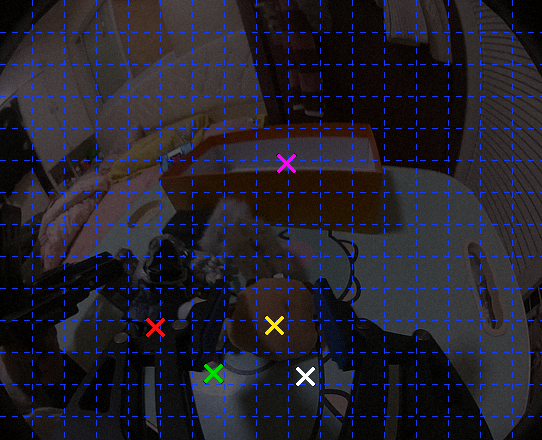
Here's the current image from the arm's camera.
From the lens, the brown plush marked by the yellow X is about 11 cm away.
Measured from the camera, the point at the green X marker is 12 cm away.
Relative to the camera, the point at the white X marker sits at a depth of 11 cm.
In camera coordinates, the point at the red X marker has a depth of 12 cm.
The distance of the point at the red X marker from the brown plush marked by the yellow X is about 9 cm.
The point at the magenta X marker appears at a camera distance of 30 cm.
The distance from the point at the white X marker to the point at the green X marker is 6 cm.
